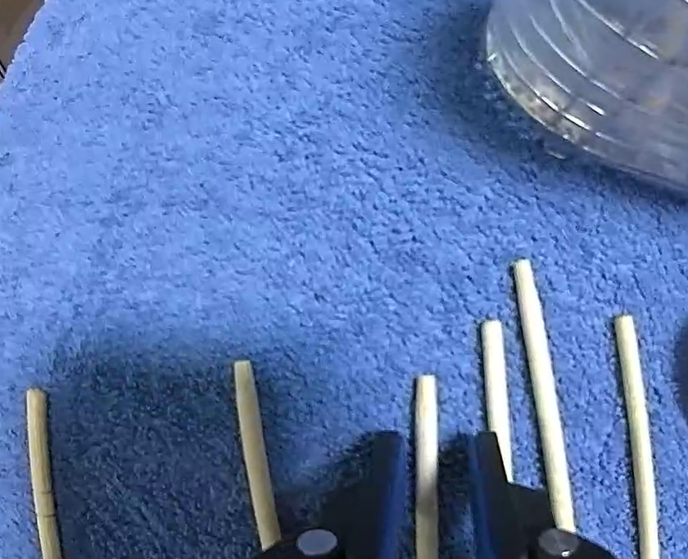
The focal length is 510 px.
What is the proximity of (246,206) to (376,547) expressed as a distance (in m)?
0.094

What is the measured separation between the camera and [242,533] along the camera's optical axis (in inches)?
4.48

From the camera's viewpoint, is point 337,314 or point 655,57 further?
point 337,314

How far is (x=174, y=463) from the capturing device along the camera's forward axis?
11.7cm

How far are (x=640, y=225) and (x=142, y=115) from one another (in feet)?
0.533

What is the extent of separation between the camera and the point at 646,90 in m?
0.106

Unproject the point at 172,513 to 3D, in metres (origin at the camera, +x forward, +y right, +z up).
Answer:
(0.114, -0.046, -0.058)

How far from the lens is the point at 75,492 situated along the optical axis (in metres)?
0.113

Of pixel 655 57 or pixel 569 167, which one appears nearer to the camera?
pixel 655 57

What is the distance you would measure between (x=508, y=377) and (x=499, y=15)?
0.108 meters

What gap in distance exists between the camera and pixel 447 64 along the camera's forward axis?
154 mm

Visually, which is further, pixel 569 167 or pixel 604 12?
pixel 569 167

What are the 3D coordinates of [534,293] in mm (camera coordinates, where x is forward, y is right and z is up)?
(132, 52, -4)

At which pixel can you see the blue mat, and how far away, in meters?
[249,106], 0.145 meters

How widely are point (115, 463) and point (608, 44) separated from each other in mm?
161

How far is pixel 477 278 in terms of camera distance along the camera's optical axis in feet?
0.442

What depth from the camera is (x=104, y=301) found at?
12.7cm

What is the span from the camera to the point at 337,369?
0.126 meters
